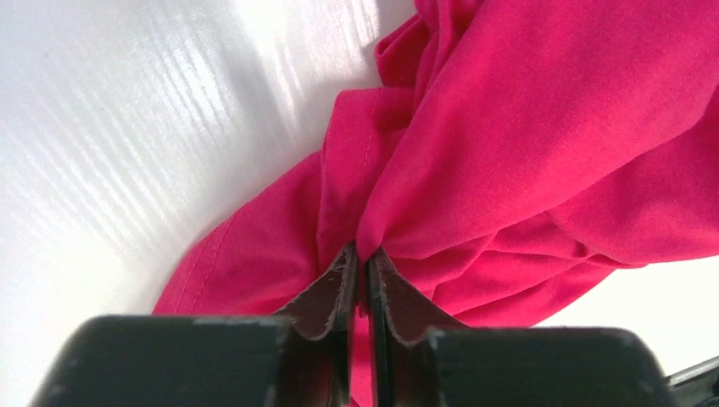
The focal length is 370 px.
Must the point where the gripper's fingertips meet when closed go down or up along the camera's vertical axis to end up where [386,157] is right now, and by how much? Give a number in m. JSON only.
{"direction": "up", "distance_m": 0.034}

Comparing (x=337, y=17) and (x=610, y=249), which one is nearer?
(x=337, y=17)

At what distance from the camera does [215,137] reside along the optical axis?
0.13 meters

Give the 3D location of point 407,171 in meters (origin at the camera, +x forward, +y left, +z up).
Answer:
(0.115, -0.013, 0.011)

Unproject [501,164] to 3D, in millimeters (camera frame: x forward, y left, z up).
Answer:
(108, -40, 13)

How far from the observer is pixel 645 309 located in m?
0.25

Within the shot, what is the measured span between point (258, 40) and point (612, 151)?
0.11 metres

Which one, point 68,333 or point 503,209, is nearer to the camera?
point 503,209

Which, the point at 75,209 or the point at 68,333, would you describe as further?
the point at 68,333

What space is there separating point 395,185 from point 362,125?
2.4 cm

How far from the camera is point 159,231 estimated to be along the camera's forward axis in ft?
0.47

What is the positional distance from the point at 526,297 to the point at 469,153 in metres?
0.11

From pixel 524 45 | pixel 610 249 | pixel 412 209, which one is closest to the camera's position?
pixel 524 45

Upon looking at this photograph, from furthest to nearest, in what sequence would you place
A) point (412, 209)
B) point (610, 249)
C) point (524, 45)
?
point (610, 249) > point (412, 209) > point (524, 45)

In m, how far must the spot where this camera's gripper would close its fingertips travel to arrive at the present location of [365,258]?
0.03

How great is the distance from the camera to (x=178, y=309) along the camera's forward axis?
0.495 feet

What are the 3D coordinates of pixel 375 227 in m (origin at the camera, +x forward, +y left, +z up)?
(0.122, -0.003, -0.007)

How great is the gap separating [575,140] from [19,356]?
0.761 ft

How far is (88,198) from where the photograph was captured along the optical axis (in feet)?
0.43

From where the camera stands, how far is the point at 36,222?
130mm

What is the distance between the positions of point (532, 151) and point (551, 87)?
0.02m

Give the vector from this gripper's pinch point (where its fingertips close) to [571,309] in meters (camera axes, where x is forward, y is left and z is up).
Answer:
(0.077, -0.130, -0.047)

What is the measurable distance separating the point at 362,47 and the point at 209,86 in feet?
0.17

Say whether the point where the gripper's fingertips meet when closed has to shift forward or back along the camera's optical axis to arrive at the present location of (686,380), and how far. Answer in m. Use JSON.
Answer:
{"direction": "forward", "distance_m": 0.166}

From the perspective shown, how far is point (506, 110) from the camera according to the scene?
0.10 metres

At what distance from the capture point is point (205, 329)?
0.03 meters

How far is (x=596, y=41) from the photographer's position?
0.10 m
